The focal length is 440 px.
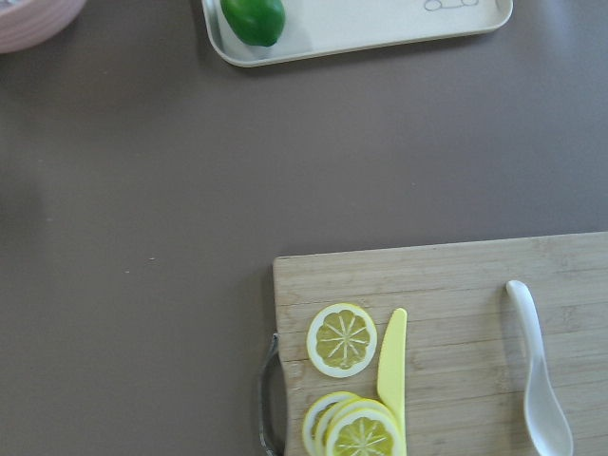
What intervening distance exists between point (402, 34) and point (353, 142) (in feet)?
0.408

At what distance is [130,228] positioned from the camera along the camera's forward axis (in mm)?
374

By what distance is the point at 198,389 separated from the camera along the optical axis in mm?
358

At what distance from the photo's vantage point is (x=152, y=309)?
36.5cm

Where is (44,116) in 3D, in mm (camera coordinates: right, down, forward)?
(-225, -99, 382)

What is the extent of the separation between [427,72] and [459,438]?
33.2 centimetres

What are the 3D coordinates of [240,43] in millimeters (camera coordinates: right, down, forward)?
(-59, -174, 409)

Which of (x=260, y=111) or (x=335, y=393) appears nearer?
(x=335, y=393)

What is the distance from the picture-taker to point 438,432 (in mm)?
358

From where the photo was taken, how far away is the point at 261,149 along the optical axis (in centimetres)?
39.9

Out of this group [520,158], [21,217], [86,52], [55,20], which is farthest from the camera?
[520,158]

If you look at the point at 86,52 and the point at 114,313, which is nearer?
the point at 114,313

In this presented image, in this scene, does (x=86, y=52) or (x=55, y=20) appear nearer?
(x=55, y=20)

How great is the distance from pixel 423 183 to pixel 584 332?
194mm

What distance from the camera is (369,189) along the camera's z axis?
0.404m

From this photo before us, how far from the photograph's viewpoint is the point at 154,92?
0.396m

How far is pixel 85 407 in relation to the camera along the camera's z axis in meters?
0.347

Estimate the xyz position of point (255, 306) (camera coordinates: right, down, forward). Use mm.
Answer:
(-42, 64, 375)

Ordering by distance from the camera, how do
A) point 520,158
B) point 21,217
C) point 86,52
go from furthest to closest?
point 520,158
point 86,52
point 21,217

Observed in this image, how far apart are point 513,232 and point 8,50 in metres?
0.454

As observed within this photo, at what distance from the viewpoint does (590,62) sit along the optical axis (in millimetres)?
455

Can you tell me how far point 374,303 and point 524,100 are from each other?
258 millimetres

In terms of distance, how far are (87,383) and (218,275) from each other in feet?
0.433
